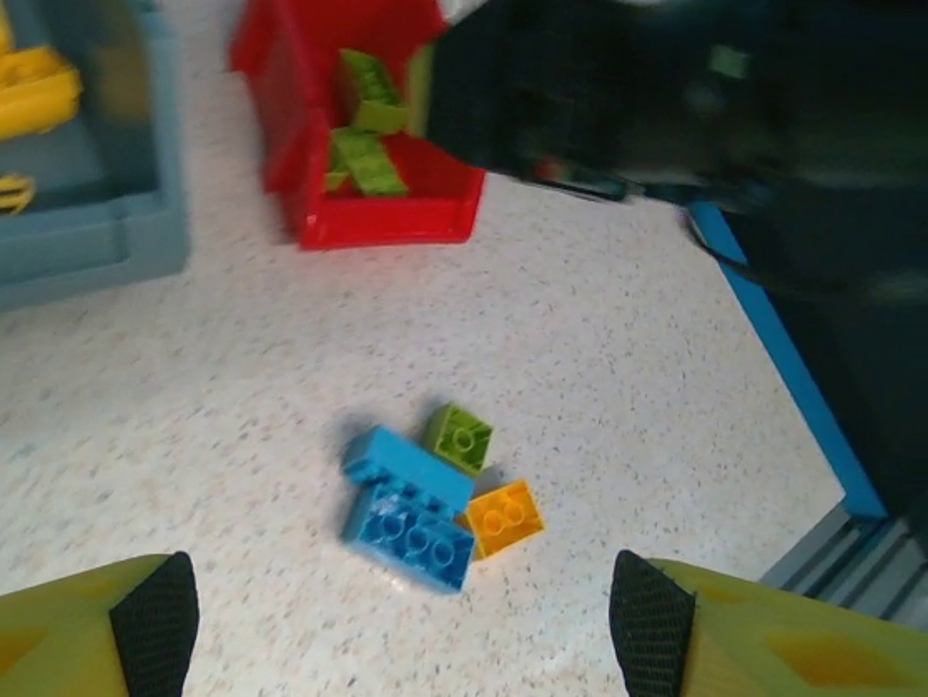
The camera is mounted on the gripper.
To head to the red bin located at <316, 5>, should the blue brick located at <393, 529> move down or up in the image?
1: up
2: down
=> 1
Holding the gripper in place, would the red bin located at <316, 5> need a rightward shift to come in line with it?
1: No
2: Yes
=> 2
